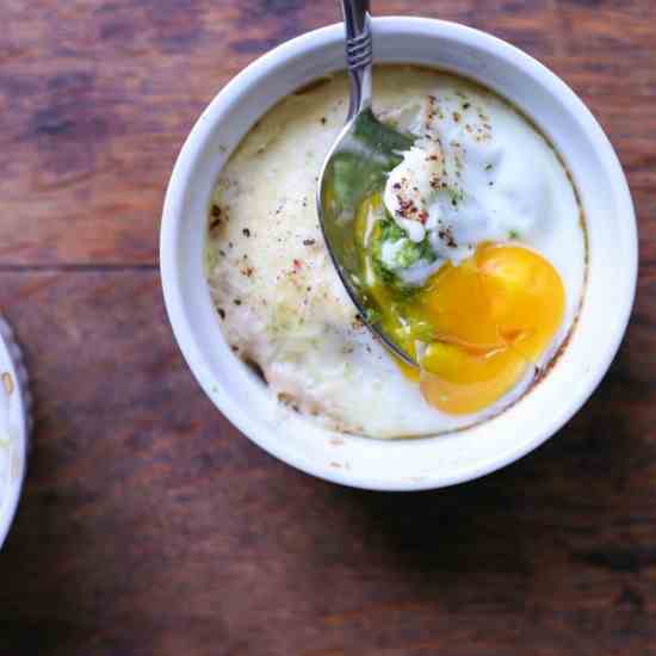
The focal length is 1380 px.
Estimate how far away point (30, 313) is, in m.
0.316
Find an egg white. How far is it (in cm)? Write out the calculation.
Pixel: (307, 277)
Opposite edges: (235, 348), (528, 123)
Size in the image = sqrt((528 - 235)**2 + (348 - 123)**2) = 369 px
Actual size ~ 7.8 cm
Depth = focal length * actual size / size in the image = 1380 * 7.8 / 369 = 29.2 cm
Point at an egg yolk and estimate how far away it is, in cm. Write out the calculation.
Pixel: (468, 320)
Opposite edges: (365, 284), (549, 344)
Size in the image = sqrt((549 - 365)**2 + (344 - 284)**2) = 194 px
Actual size ~ 4.1 cm
Depth = focal length * actual size / size in the image = 1380 * 4.1 / 194 = 29.2 cm
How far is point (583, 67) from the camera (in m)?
0.310
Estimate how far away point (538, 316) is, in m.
0.291
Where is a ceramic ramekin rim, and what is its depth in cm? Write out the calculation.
Pixel: (181, 185)
Opposite edges: (164, 289), (625, 185)
Size in the image = sqrt((625 - 164)**2 + (289 - 185)**2) = 473 px
Actual size ~ 9.6 cm
Depth = focal length * actual size / size in the image = 1380 * 9.6 / 473 = 28.0 cm
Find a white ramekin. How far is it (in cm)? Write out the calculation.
Pixel: (414, 451)
Opposite edges: (164, 290), (632, 229)
Size in the image = sqrt((632 - 164)**2 + (290 - 229)**2) = 472 px
Actual size ~ 9.7 cm
Depth = focal length * actual size / size in the image = 1380 * 9.7 / 472 = 28.4 cm
